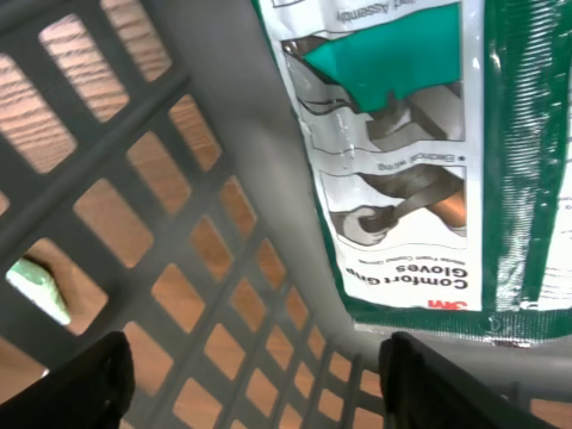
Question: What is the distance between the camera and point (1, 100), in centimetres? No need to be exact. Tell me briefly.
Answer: In this image, the depth of point (1, 100) is roughly 22 cm.

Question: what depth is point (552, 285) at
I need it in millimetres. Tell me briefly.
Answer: In camera coordinates, point (552, 285) has a depth of 180 mm.

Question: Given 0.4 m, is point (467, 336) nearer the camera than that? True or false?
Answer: true

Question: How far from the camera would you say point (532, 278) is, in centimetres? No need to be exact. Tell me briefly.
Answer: The distance from the camera to point (532, 278) is 18 cm.

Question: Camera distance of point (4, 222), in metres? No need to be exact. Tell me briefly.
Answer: Looking through the camera, point (4, 222) is about 0.08 m away.

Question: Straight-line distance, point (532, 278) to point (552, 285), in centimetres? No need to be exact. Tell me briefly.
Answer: The distance separating point (532, 278) and point (552, 285) is roughly 1 cm.

